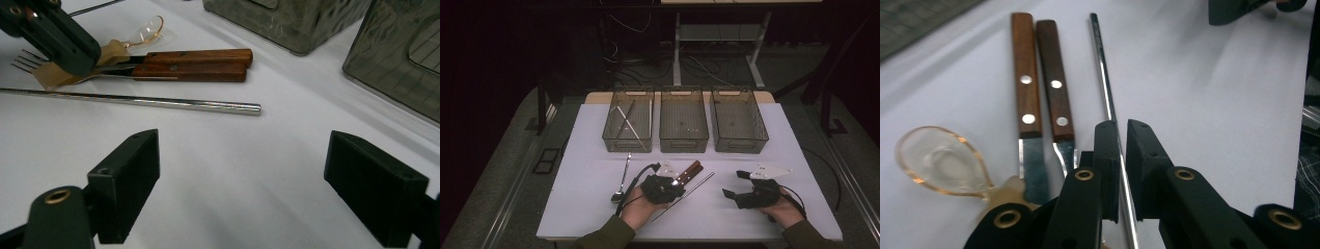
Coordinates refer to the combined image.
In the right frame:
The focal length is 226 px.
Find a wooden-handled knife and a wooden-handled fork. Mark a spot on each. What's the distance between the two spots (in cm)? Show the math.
Wooden-handled knife: pixel (1025, 73), depth ≈ 14.3 cm
Wooden-handled fork: pixel (1052, 78), depth ≈ 14.5 cm
Offset in the image plane ≈ 1.7 cm
Depth offset = 14.5 - 14.3 = 0.2 cm
Straight-line distance = √(offset in the image plane² + depth offset²) = √(1.7² + 0.2²) = 1.7 cm
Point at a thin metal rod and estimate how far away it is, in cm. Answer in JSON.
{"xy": [1103, 68], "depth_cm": 16.9}
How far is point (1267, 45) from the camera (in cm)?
21.7
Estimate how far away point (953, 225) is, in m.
0.110
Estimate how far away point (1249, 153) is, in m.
0.158
